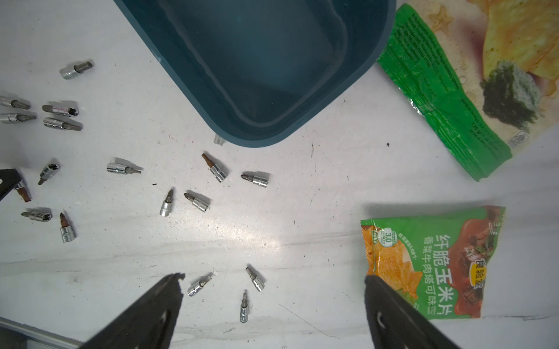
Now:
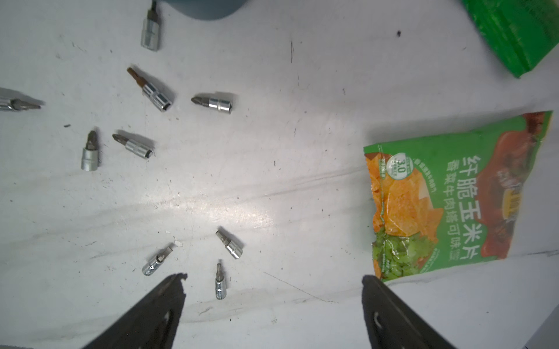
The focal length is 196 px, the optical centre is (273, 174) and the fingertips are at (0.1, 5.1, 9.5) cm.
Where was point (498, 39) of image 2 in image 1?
[460, 154]
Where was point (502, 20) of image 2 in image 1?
[461, 144]
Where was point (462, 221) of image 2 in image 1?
[437, 283]
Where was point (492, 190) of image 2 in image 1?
[461, 262]
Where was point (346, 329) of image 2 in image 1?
out of view
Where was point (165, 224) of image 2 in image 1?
[208, 258]
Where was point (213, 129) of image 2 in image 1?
[253, 195]
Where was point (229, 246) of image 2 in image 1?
[254, 280]
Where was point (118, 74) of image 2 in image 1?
[194, 156]
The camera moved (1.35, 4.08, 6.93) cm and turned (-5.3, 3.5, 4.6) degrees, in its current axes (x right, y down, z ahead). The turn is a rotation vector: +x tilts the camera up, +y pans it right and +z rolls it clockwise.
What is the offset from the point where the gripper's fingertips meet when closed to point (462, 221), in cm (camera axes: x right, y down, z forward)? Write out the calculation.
Same point in image 1: (437, 283)
Lens distortion: small
Without the rotation = (437, 283) rotated by (5.3, -3.5, -4.6) degrees = (418, 244)
Shift in x = 418 - 462 = -44 px
Pixels from centre = 418 - 273 = 145 px
Depth = (focal length * move right - pixels from centre * move ahead) / shift = (196 * 1.35 - 145 * 6.93) / (-44) = (264.6 - 1004.85) / (-44) = -740.25 / (-44) = 16.8 cm
Right of the camera ~ 16.2 cm
Down from the camera ~ 3.7 cm
From the fingertips = (right, down, depth) - fingertips = (16.2, 3.7, 16.8) - (0.1, 5.1, 9.5) = (16.1, -1.4, 7.3) cm
Is that point where the fingertips would close? no
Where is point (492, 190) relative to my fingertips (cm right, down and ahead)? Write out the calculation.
Same point in image 1: (461, 262)
Lens distortion: small
Without the rotation = (461, 262) rotated by (5.3, -3.5, -4.6) degrees = (439, 224)
Shift in x = 439 - 492 = -53 px
Pixels from centre = 439 - 273 = 166 px
Depth = (focal length * move right - pixels from centre * move ahead) / shift = (196 * 1.35 - 166 * 6.93) / (-53) = (264.6 - 1150.38) / (-53) = -885.78 / (-53) = 16.7 cm
Right of the camera ~ 18.8 cm
Down from the camera ~ 1.3 cm
From the fingertips = (right, down, depth) - fingertips = (18.8, 1.3, 16.7) - (0.1, 5.1, 9.5) = (18.7, -3.8, 7.2) cm
Is that point where the fingertips would close? no
